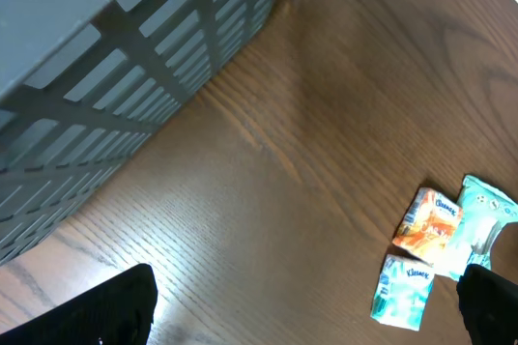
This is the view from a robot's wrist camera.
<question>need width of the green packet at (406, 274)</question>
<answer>5.4 centimetres</answer>
